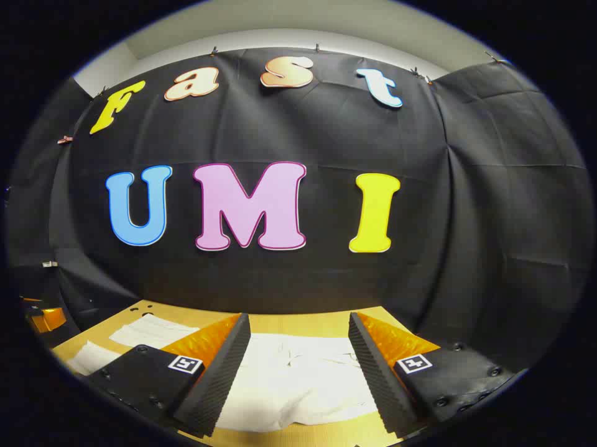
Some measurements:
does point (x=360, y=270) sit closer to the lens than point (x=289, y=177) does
No
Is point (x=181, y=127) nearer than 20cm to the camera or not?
No
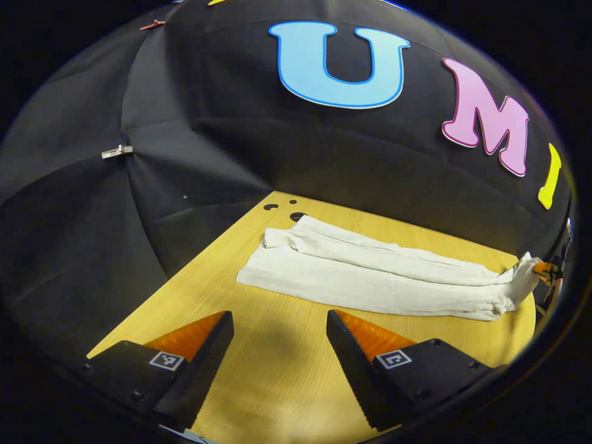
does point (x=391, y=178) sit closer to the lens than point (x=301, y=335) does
No
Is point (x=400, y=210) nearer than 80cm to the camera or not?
Yes
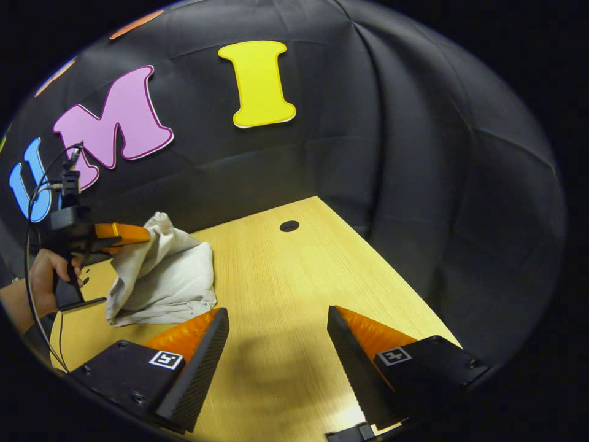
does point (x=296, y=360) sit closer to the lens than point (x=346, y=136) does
Yes
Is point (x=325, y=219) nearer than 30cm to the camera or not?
No
